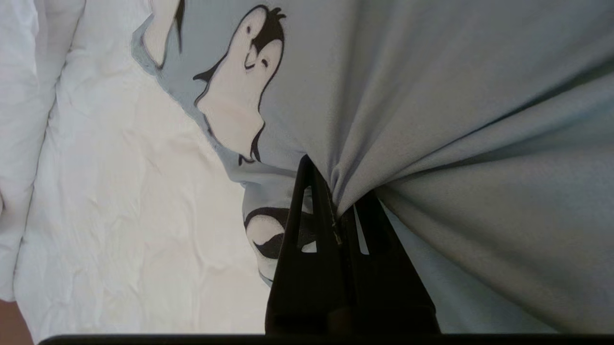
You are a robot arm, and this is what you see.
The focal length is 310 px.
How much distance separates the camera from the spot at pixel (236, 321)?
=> about 583 mm
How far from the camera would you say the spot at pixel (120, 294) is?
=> about 830 mm
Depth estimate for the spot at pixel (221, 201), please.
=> about 571 mm
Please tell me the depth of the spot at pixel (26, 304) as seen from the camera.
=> about 1260 mm
